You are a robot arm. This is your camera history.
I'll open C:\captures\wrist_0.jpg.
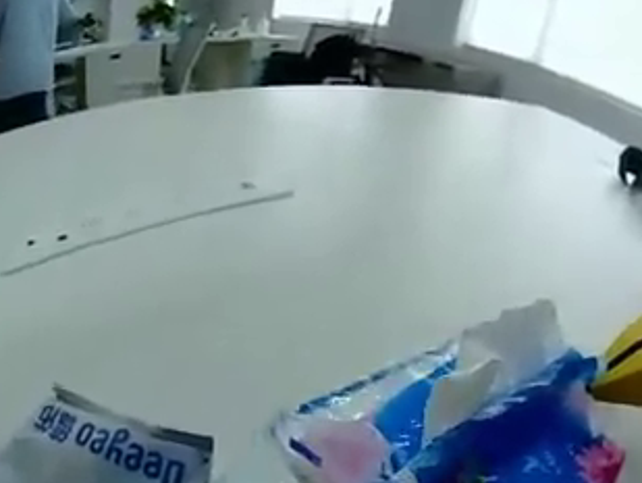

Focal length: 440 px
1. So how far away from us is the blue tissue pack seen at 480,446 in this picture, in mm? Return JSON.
{"answer_mm": 128}
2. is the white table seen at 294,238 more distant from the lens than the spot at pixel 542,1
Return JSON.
{"answer": false}
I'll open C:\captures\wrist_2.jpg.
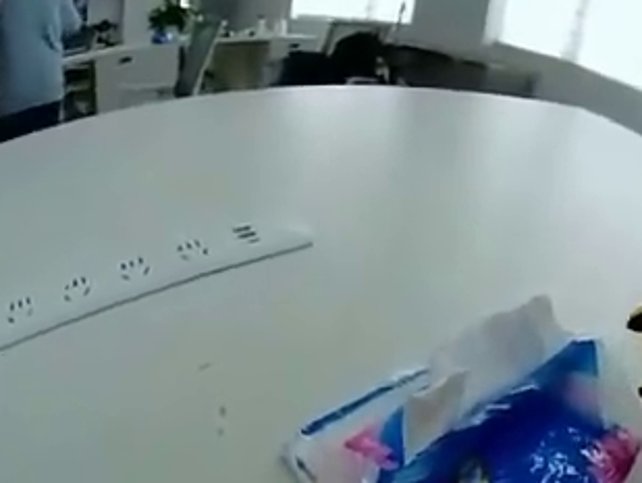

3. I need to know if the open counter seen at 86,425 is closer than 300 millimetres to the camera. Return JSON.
{"answer": true}
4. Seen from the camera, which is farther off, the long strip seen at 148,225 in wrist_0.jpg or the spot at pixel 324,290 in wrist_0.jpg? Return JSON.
{"answer": "long strip seen at 148,225 in wrist_0.jpg"}
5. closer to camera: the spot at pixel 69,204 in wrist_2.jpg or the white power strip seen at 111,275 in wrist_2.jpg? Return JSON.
{"answer": "white power strip seen at 111,275 in wrist_2.jpg"}
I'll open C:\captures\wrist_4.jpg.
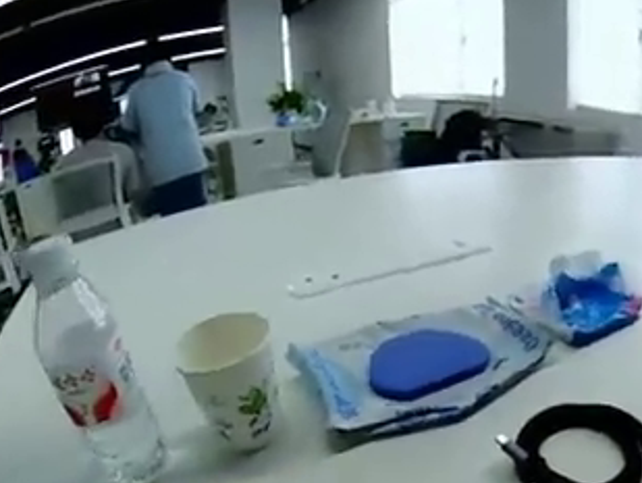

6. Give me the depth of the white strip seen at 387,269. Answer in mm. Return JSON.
{"answer_mm": 562}
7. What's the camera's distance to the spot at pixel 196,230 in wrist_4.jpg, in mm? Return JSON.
{"answer_mm": 851}
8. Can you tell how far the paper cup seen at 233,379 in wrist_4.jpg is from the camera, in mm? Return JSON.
{"answer_mm": 259}
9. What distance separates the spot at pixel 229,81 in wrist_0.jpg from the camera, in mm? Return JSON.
{"answer_mm": 3101}
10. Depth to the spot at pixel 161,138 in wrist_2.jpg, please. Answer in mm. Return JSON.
{"answer_mm": 542}
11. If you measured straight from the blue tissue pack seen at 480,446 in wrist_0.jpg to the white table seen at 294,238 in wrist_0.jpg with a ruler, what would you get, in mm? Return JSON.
{"answer_mm": 271}
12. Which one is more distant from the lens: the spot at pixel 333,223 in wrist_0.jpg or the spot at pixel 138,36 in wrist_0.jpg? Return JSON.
{"answer": "spot at pixel 138,36 in wrist_0.jpg"}
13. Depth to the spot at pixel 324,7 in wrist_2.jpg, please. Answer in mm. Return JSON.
{"answer_mm": 3654}
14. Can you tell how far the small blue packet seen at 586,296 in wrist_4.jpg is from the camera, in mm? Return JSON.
{"answer_mm": 408}
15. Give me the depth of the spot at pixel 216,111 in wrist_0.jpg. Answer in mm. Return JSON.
{"answer_mm": 769}
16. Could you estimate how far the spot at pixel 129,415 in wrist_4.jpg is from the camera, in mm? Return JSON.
{"answer_mm": 249}
